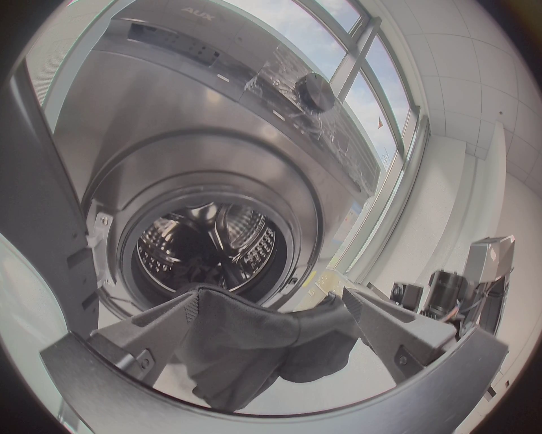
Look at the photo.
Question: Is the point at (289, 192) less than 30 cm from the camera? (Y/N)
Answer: Y

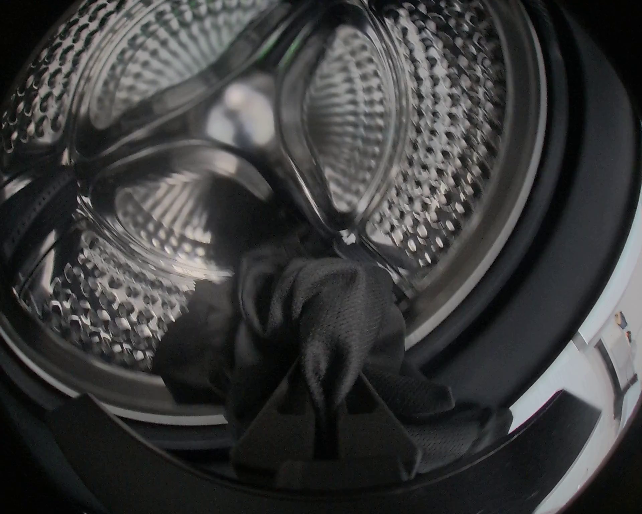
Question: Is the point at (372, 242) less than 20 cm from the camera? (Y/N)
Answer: N

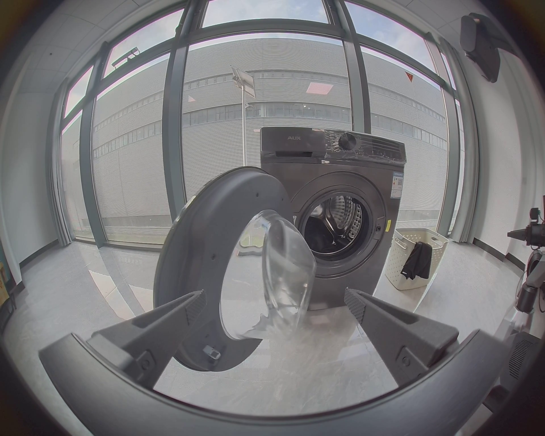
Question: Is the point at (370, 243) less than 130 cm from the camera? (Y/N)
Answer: Y

